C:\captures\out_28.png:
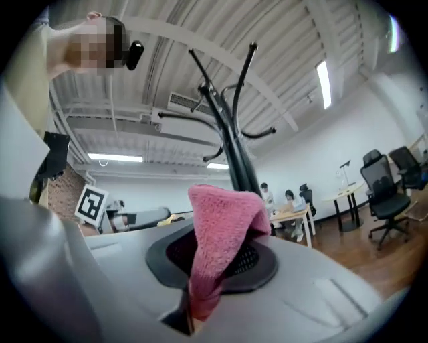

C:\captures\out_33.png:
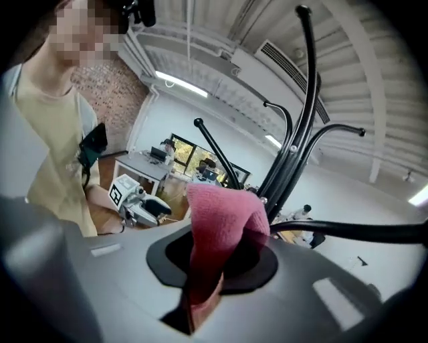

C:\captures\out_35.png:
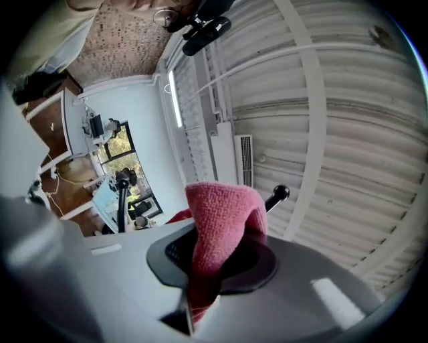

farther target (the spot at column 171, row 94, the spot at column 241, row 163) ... The spot at column 171, row 94
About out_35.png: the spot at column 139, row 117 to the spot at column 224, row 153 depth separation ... 0.85 m
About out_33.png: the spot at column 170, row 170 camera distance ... 1.92 m
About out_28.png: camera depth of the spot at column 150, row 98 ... 1.32 m
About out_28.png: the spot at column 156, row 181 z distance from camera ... 3.17 m
